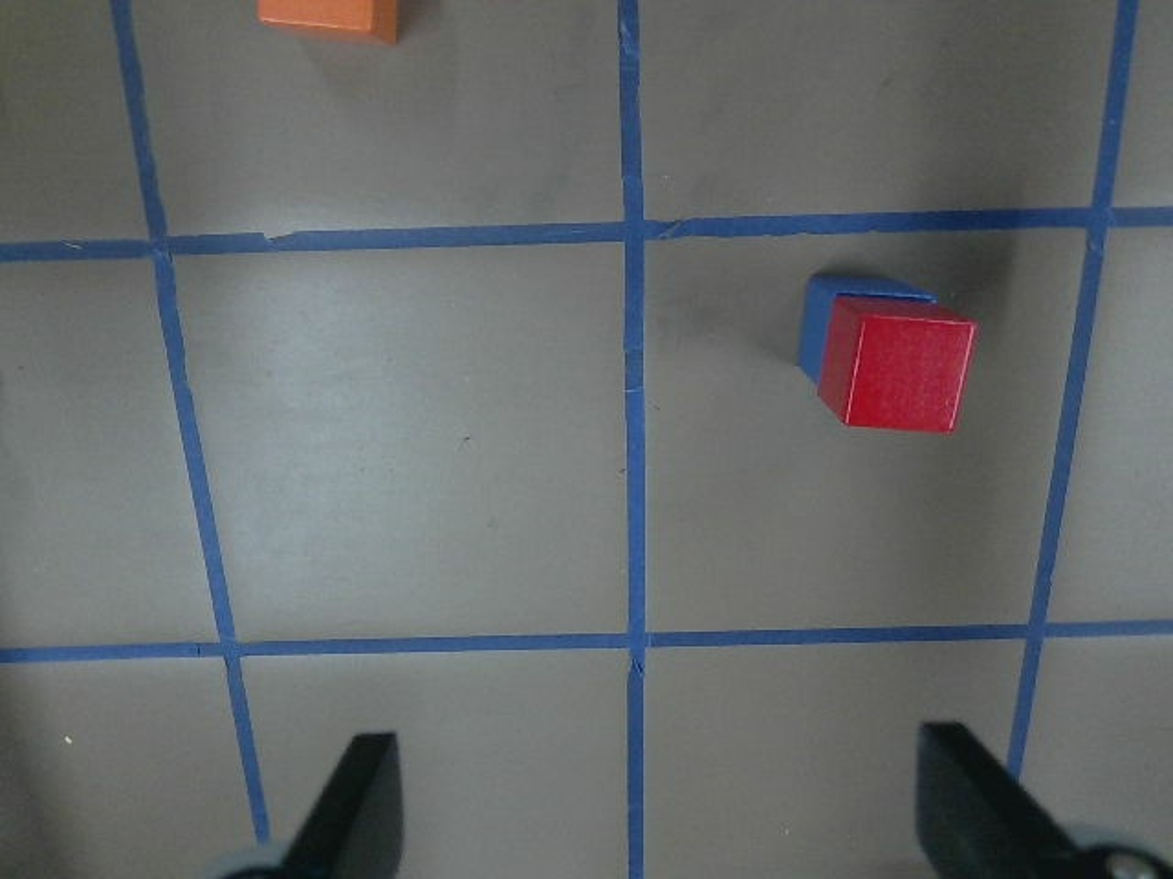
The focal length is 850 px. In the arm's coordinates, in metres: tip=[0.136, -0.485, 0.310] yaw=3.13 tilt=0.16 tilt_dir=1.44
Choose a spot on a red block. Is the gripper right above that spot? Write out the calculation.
Red block: at (898, 352)
Spot straight below the gripper: (623, 403)
Error right in the image ≈ 0.115 m
Error up in the image ≈ 0.041 m
Image right, in the arm's axes = (cos(yaw), sin(yaw)) = (cos(3.13), sin(3.13)) = (-1.000, 0.012)
Image up, in the arm's axes = (-sin(yaw), cos(yaw)) = (-0.012, -1.000)
Move = error right · image right + error up · image up = 0.115 · (-1.000, 0.012) + 0.041 · (-0.012, -1.000) = (-0.115, -0.040) m
Target = tip + move = (0.136, -0.485) + (-0.115, -0.040) = (0.021, -0.525) m
Length of the move = √((-0.115)² + (-0.040)²) = 0.122 m
Lined up (within 0.02 m)? 0.122 ≥ 0.02, so no
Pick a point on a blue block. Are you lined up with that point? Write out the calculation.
Blue block: at (825, 288)
Spot straight below the gripper: (623, 403)
Error right in the image ≈ 0.098 m
Error up in the image ≈ 0.064 m
Image right, in the arm's axes = (cos(yaw), sin(yaw)) = (cos(3.13), sin(3.13)) = (-1.000, 0.012)
Image up, in the arm's axes = (-sin(yaw), cos(yaw)) = (-0.012, -1.000)
Move = error right · image right + error up · image up = 0.098 · (-1.000, 0.012) + 0.064 · (-0.012, -1.000) = (-0.099, -0.063) m
Target = tip + move = (0.136, -0.485) + (-0.099, -0.063) = (0.037, -0.548) m
Length of the move = √((-0.099)² + (-0.063)²) = 0.117 m
Lined up (within 0.02 m)? 0.117 ≥ 0.02, so no
